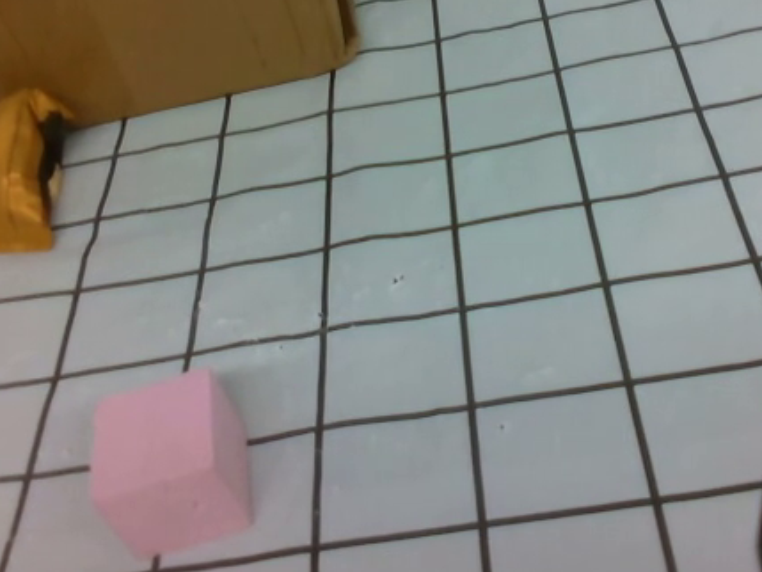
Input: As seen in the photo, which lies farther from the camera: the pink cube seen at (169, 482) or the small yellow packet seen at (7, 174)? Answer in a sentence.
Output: Of the pink cube seen at (169, 482) and the small yellow packet seen at (7, 174), the camera is farther from the small yellow packet.
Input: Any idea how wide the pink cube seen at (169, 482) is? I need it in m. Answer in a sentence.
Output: To grasp the pink cube seen at (169, 482), the gripper must open about 0.052 m.
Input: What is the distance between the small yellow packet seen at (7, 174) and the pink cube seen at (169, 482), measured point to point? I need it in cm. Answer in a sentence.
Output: The vector from the small yellow packet seen at (7, 174) to the pink cube seen at (169, 482) has a length of 17.3 cm.
